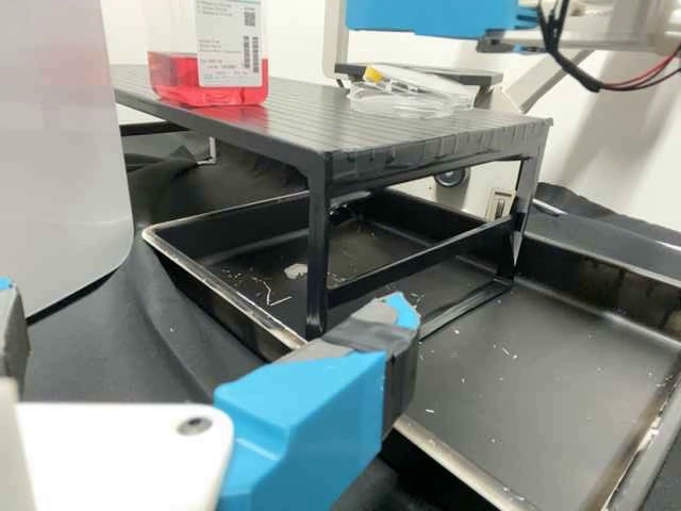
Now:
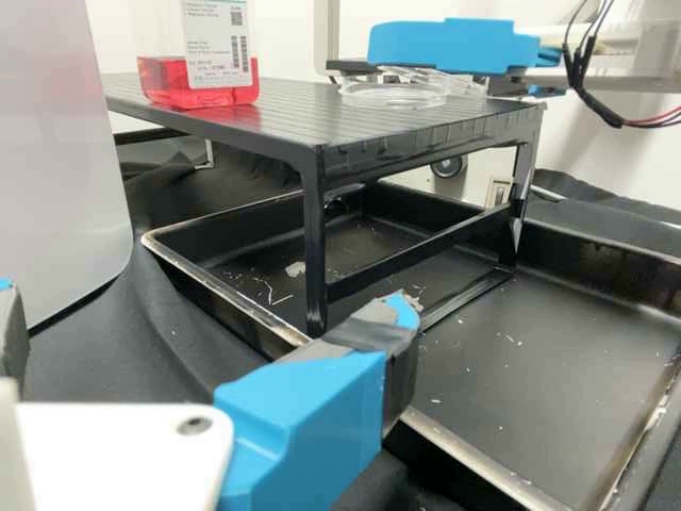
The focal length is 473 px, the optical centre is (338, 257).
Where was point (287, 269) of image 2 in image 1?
[286, 271]
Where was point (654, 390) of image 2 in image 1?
[646, 410]
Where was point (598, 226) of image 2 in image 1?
[597, 242]
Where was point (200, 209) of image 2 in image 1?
[201, 205]
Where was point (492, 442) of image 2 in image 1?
[484, 455]
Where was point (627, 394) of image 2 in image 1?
[619, 413]
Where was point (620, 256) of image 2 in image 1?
[618, 274]
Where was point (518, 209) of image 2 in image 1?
[519, 222]
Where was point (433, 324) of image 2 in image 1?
[430, 333]
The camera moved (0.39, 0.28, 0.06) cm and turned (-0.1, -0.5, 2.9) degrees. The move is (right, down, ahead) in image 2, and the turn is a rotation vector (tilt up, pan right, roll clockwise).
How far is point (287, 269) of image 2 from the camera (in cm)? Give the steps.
Match in image 1: (286, 271)
Lens distortion: small
Without the rotation = (286, 271) rotated by (0.1, 0.5, -2.9) degrees = (291, 273)
Parallax in x = 291 − 287 = 4 px, too small to triangulate
Depth ≈ 42.9 cm
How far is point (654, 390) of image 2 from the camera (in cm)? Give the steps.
Match in image 1: (646, 410)
Lens distortion: small
Without the rotation = (646, 410) rotated by (0.1, 0.5, -2.9) degrees = (659, 394)
Parallax in x = 659 − 654 = 5 px, too small to triangulate
Depth ≈ 29.0 cm
